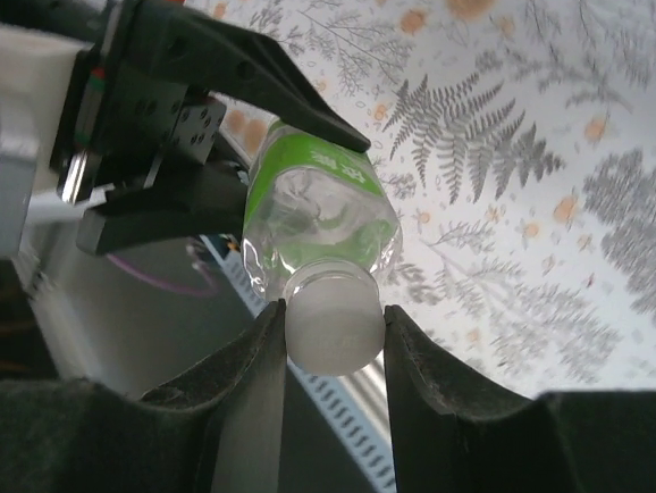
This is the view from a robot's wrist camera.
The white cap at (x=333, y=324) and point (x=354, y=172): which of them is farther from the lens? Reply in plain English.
Seen from the camera, of the white cap at (x=333, y=324) and point (x=354, y=172) the further one is point (x=354, y=172).
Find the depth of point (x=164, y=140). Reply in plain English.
Seen from the camera, point (x=164, y=140) lies at a depth of 21.0 cm.
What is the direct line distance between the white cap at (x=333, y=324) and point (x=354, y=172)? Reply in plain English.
The white cap at (x=333, y=324) and point (x=354, y=172) are 7.4 cm apart.
